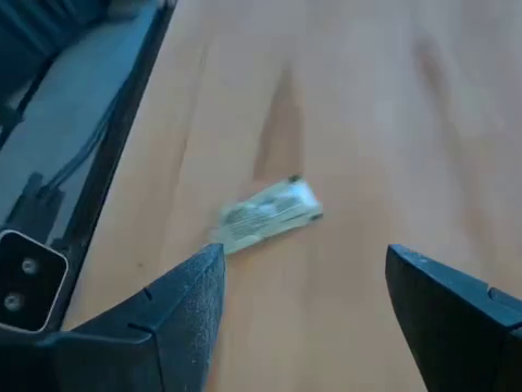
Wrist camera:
If I poke the black frame rail near <107, 166> on its right side, will it slide toward the centre of the photo? Answer: no
If you nudge a selection box from the sachet near <265, 215> to the black frame rail near <107, 166> on this image using arrow keys, do you press left or right? Answer: left
